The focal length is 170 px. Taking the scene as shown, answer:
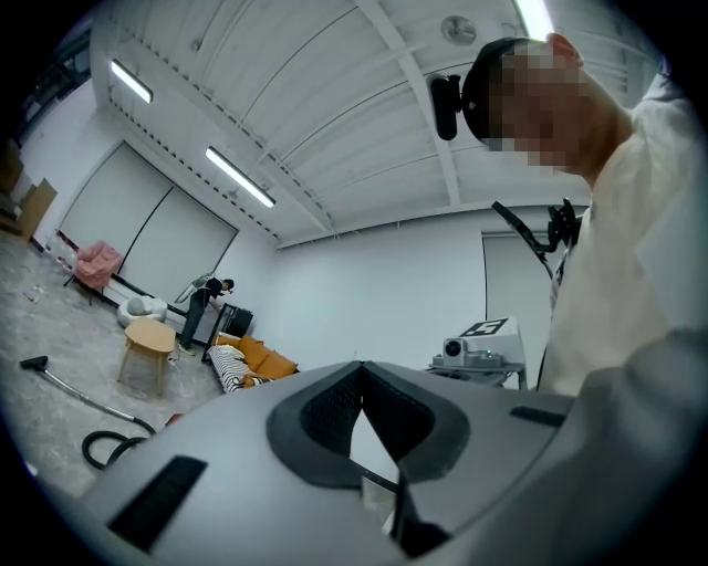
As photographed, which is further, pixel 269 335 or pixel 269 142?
pixel 269 335

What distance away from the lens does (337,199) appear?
7.411 ft

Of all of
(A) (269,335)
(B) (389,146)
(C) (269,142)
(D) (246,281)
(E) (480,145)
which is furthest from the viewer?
(D) (246,281)

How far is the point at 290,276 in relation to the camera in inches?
118.15

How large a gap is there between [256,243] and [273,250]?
0.456 metres

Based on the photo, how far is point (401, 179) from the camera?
170.6 cm

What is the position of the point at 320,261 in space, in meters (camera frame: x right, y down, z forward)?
(-0.602, -0.345, 2.700)

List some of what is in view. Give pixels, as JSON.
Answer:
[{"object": "hose", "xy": [104, 443]}]

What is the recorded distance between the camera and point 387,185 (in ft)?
6.006

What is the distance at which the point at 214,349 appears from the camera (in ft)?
6.351

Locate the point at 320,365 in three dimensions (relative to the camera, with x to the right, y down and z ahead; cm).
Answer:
(-41.0, 93.3, 173.9)

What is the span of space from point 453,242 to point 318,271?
1.927 meters

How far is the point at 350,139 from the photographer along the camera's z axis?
55.87 inches

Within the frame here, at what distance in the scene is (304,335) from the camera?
2.087 m

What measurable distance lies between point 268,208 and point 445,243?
10.089ft

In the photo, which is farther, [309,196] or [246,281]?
[246,281]

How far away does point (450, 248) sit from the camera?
1598mm

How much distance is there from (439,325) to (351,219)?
1.980 meters
